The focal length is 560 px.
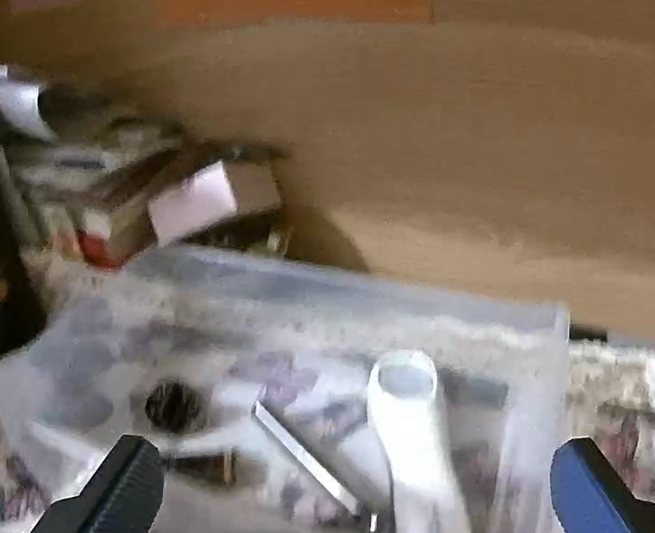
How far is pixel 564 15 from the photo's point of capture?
296 millimetres

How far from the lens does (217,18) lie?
0.38m

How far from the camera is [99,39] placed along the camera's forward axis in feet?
1.38

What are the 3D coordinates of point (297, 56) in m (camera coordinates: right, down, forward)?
(-0.022, -0.148, 0.375)

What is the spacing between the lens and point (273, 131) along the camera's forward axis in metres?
0.41

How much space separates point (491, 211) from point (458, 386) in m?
0.13

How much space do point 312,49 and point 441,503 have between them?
298 millimetres

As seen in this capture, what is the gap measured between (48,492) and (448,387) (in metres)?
0.24

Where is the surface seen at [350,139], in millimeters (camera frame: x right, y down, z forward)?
(16, -90, 392)

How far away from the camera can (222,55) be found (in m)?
0.39

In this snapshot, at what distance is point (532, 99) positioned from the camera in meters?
0.33

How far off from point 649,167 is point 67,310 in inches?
17.04

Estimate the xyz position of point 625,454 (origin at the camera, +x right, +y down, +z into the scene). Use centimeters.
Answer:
(16.5, 10.3, 26.5)

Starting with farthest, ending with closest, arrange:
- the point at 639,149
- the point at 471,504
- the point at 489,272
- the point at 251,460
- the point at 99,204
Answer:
the point at 489,272 > the point at 99,204 > the point at 639,149 > the point at 251,460 > the point at 471,504

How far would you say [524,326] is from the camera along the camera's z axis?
0.29 metres

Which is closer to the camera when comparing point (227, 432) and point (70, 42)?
point (227, 432)

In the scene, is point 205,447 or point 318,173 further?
point 318,173

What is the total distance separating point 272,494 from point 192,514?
0.04m

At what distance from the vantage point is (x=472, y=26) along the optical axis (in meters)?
0.32

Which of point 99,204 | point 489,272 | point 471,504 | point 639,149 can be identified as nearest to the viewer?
point 471,504

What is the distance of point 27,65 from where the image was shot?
1.510 feet

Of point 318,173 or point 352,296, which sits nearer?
point 352,296

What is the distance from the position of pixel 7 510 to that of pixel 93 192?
0.21 metres
